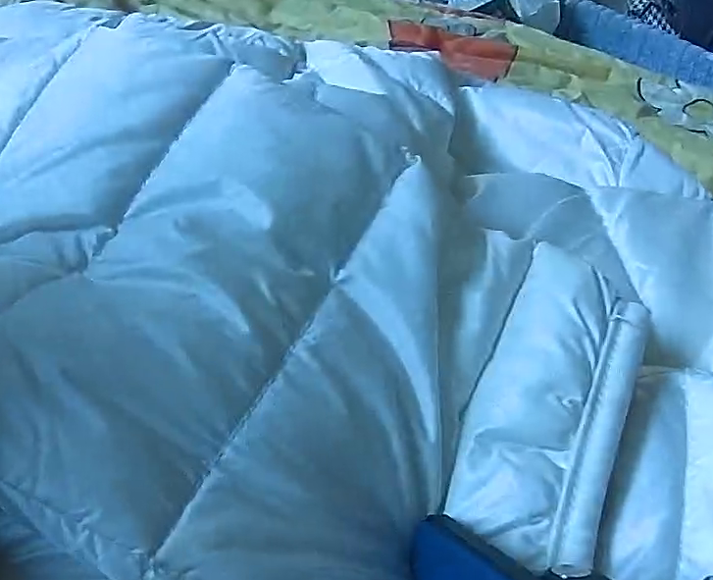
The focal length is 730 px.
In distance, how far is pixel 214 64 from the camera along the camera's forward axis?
19.4cm

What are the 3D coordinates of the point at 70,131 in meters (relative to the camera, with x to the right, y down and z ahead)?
(-0.073, -0.043, 0.178)

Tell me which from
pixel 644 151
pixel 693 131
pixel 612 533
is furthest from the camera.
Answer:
pixel 693 131

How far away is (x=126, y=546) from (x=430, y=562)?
0.053 meters

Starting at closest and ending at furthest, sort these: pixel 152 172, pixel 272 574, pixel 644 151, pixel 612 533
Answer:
pixel 272 574
pixel 612 533
pixel 152 172
pixel 644 151

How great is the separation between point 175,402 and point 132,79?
0.102 meters

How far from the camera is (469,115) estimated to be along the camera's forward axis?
11.05 inches

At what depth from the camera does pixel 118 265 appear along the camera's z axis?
0.148 meters

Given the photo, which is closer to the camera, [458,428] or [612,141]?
[458,428]

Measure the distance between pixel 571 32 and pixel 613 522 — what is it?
0.632m

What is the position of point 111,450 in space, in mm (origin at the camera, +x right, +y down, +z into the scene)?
(-42, 28, 119)

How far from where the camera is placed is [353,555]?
0.125 metres

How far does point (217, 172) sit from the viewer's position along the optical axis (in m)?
0.164

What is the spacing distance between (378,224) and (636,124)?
0.980 ft

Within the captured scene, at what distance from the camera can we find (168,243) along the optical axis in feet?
0.494

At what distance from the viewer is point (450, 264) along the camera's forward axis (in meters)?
0.165

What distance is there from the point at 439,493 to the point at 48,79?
0.511 feet

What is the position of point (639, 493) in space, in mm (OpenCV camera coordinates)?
(63, 41, 146)

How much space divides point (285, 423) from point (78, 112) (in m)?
0.106

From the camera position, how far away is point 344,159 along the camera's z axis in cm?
17.3

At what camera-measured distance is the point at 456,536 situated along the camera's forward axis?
0.122 meters

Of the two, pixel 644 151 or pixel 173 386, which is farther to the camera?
pixel 644 151

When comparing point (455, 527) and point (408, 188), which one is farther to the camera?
point (408, 188)
